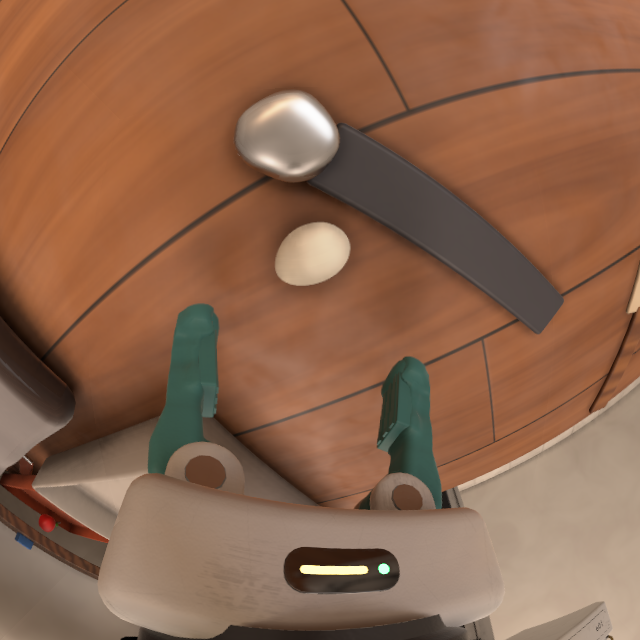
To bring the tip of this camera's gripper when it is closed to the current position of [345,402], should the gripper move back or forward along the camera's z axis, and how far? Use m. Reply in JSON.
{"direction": "forward", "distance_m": 0.046}

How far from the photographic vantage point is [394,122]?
0.095 m

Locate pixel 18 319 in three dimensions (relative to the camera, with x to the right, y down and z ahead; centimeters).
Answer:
(-21.5, 0.0, 13.3)

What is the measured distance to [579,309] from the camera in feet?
0.460

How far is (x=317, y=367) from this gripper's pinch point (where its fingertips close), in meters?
0.034

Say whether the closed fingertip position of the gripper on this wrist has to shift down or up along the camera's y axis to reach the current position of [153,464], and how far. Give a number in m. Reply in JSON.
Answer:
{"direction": "down", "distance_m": 0.019}

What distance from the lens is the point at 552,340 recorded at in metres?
0.151

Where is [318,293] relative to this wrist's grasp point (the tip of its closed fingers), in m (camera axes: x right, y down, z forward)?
(0.005, -0.025, 0.010)

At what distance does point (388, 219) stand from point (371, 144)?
0.100 ft

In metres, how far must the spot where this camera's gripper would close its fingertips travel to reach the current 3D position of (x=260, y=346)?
0.034

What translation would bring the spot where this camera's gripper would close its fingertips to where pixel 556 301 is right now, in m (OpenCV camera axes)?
(0.139, -0.024, 0.008)

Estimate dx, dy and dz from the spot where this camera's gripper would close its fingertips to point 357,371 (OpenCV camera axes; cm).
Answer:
(2.6, 1.4, 3.4)

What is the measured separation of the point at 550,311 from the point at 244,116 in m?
0.178

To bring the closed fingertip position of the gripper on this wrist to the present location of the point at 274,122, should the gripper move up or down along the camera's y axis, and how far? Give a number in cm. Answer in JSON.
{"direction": "up", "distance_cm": 8.0}

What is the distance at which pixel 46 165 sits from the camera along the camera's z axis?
0.090 metres

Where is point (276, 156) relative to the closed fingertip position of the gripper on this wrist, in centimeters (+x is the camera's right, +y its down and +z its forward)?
(-0.9, -7.0, -3.2)

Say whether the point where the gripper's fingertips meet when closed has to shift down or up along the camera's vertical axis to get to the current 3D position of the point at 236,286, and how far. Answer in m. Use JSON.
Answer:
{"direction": "up", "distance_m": 0.028}

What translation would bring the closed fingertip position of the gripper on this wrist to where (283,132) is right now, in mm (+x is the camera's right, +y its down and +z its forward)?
(-7, -77, -36)

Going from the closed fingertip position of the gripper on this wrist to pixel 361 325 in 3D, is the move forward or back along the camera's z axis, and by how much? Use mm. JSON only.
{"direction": "forward", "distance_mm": 19}

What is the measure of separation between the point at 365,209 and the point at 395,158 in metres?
0.024
